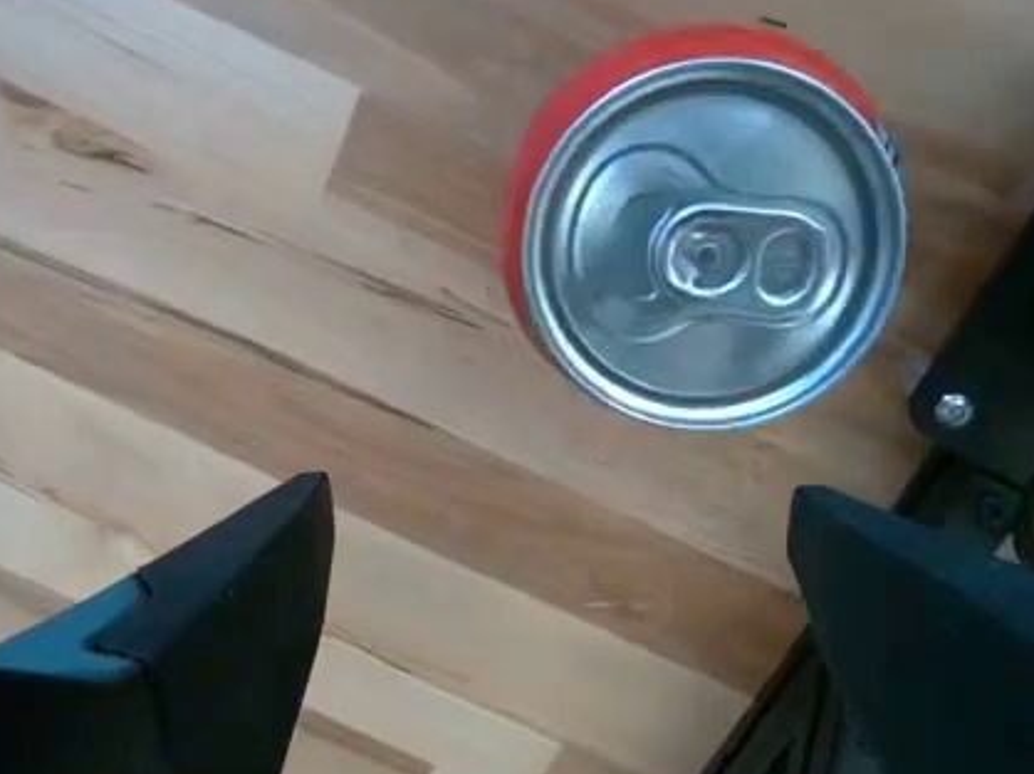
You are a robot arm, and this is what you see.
**Question:** Would a ruler show the can at <706, 218> as wider than 1 inch? (yes/no)
**Answer:** Yes

**Question:** Along the viewing direction, how far away is the can at <706, 218>? No need to be exact. Answer in a sentence.
**Answer:** The camera's distance to the can at <706, 218> comes out to 5 inches.

